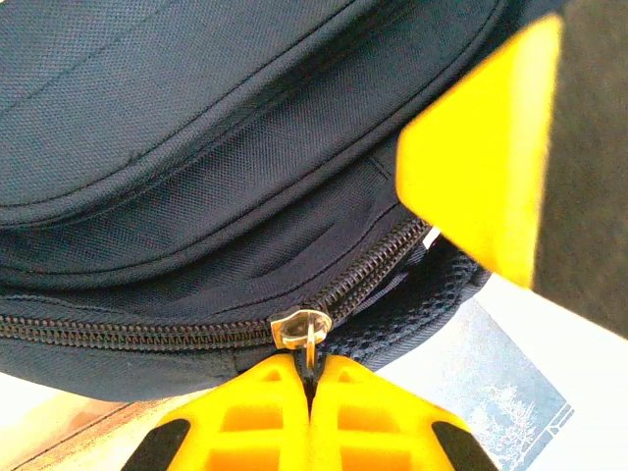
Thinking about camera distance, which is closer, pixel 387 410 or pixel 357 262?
pixel 387 410

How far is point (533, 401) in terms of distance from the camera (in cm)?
23.3

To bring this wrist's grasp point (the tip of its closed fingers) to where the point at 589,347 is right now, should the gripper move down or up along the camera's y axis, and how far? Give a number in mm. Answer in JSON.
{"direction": "down", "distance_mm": 34}

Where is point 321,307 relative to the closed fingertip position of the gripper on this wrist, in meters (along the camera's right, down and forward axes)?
(0.003, -0.017, 0.003)

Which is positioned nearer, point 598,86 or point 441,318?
point 598,86

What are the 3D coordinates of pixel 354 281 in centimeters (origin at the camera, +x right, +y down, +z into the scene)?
(1.2, 1.1, 10.2)

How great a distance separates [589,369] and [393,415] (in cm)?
24.4

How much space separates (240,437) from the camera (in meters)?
0.060

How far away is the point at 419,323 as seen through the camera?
0.375 feet

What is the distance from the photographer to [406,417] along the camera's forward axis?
65mm

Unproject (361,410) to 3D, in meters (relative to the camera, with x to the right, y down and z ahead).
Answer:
(0.010, 0.032, 0.073)

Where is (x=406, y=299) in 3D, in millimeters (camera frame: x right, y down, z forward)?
(31, 19, 120)

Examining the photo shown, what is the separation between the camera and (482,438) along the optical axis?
0.721 ft

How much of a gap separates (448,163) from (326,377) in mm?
49

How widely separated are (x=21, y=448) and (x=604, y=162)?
23.5cm

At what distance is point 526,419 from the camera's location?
0.765 feet

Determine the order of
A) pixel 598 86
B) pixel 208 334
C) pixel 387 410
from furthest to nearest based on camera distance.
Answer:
pixel 208 334 → pixel 387 410 → pixel 598 86

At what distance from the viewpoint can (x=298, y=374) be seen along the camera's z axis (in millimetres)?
82

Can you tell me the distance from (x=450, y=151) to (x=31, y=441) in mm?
216

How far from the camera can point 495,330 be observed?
0.225m

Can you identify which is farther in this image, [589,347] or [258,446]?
[589,347]

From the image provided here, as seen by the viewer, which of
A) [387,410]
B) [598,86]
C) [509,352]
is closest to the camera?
[598,86]

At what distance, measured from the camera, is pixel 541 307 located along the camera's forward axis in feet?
0.759

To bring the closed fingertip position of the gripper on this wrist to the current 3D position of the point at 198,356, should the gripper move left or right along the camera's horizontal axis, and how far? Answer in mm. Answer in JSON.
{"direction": "left", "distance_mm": 28}

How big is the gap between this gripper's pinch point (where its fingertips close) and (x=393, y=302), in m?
0.039

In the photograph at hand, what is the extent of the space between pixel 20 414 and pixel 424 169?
0.677ft

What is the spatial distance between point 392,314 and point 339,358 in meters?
0.034
